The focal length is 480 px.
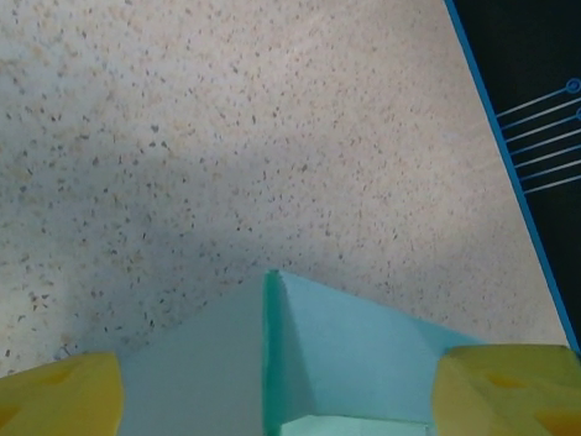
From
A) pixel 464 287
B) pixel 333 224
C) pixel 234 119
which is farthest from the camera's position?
pixel 464 287

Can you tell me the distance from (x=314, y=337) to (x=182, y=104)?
17.1 centimetres

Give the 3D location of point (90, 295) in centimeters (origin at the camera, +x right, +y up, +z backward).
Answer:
(-7.9, -3.1, -18.7)

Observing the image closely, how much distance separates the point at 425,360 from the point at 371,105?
0.290 metres

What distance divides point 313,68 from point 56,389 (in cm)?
31.2

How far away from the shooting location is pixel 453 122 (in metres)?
0.523

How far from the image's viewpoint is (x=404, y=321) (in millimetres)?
152

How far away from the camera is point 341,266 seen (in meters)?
0.311

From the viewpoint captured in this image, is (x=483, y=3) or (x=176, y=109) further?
(x=483, y=3)

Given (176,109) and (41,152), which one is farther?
(176,109)

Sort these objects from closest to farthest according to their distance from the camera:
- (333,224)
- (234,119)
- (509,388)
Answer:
(509,388) → (234,119) → (333,224)

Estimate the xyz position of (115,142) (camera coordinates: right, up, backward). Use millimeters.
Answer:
(-79, 34, -213)

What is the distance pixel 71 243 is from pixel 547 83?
0.632 metres

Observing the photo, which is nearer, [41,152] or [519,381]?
[519,381]

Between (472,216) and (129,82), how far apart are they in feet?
1.226

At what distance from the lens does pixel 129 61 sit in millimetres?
230

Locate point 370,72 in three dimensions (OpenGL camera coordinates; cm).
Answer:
(6.8, 12.5, -41.2)

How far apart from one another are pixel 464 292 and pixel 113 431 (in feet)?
1.265

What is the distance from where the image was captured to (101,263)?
19.4 cm

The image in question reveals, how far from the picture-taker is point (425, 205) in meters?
0.420

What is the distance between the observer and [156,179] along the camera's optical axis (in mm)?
224

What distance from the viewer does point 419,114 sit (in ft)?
1.522

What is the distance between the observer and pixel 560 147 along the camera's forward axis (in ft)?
2.060
